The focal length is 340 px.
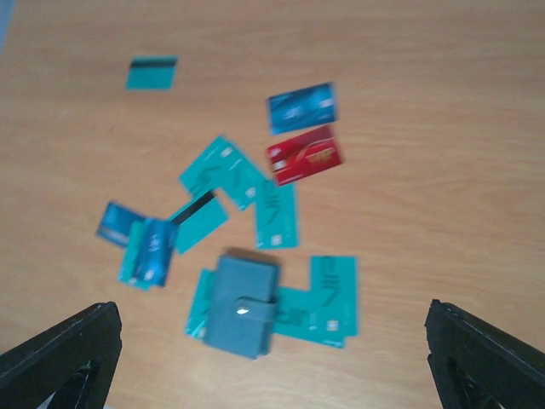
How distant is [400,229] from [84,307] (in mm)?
435

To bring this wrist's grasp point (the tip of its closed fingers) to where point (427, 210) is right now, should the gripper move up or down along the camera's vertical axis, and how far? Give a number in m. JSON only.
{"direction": "up", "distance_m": 0.024}

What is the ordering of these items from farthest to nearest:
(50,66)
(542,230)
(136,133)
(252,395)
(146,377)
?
(50,66) → (136,133) → (146,377) → (252,395) → (542,230)

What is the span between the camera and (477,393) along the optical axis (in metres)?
0.078

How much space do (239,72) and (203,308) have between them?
0.316 m

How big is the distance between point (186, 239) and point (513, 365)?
40.9 cm

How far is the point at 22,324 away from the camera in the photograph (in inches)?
19.60

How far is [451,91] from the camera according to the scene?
1.223ft

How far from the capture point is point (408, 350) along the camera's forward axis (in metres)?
0.343

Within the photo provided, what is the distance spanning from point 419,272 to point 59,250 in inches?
19.61

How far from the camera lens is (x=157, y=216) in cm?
45.9

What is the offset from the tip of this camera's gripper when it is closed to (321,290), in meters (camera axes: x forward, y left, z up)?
(0.284, -0.057, -0.066)

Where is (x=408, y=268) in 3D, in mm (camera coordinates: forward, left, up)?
(356, -148, -71)

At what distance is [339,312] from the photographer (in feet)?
1.211

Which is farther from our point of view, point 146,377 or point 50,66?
point 50,66

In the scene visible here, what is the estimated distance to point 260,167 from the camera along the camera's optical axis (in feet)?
1.398

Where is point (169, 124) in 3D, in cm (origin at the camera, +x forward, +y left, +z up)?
(47.8, 14.3, 11.0)

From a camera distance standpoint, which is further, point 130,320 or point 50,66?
point 50,66

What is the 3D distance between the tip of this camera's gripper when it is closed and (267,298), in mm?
290

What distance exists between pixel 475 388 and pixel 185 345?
15.55 inches

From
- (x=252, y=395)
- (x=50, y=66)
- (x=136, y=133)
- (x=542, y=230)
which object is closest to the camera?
(x=542, y=230)

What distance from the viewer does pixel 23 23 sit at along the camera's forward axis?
613 millimetres

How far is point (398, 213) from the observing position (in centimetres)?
36.8

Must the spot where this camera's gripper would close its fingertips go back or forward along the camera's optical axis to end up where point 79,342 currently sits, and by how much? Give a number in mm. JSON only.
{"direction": "back", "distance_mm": 19}

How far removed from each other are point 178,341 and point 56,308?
0.682 feet

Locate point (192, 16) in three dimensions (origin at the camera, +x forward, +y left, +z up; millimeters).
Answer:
(498, 116, 278)

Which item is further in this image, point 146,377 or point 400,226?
point 146,377
